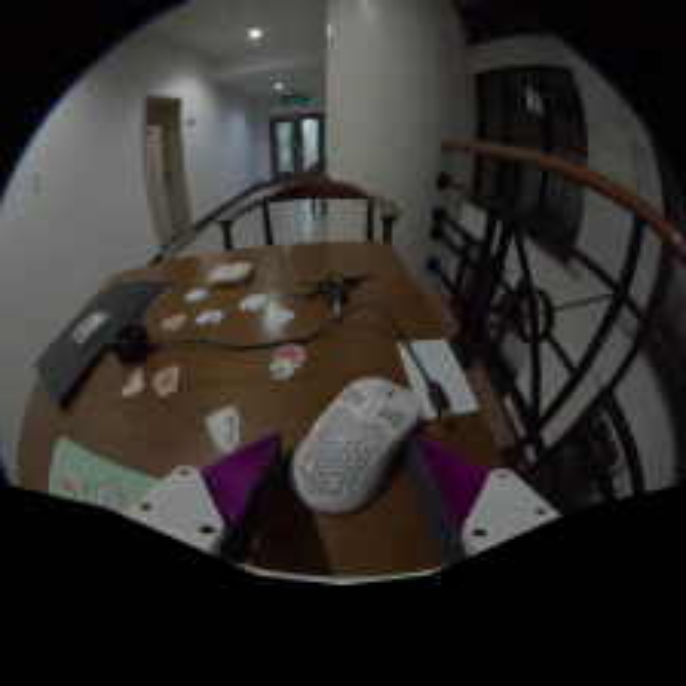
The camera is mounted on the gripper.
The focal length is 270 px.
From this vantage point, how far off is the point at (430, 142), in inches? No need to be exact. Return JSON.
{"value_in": 38}
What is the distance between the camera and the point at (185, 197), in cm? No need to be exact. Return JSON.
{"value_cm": 271}
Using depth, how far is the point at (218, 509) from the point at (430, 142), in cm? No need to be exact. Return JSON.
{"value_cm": 143}
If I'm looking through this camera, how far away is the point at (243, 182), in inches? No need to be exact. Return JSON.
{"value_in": 190}
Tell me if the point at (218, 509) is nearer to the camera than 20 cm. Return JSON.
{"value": true}
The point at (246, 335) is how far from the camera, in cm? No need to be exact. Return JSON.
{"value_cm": 31}
